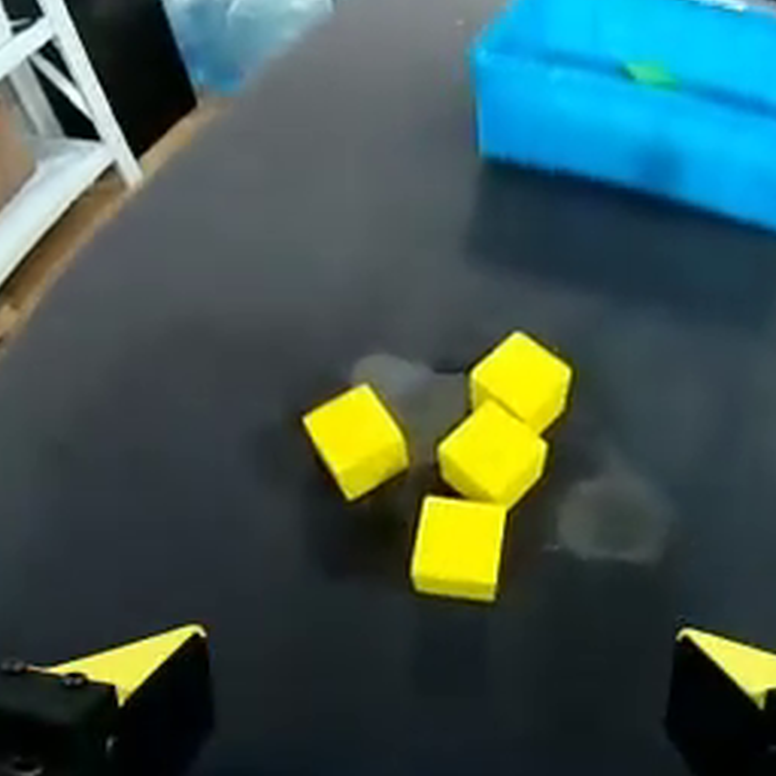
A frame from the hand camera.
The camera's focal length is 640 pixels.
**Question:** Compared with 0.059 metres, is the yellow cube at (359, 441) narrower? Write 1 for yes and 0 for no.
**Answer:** 1

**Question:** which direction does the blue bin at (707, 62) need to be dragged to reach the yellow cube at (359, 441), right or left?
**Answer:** left

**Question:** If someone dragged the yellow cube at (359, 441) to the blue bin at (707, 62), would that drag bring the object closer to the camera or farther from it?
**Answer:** farther

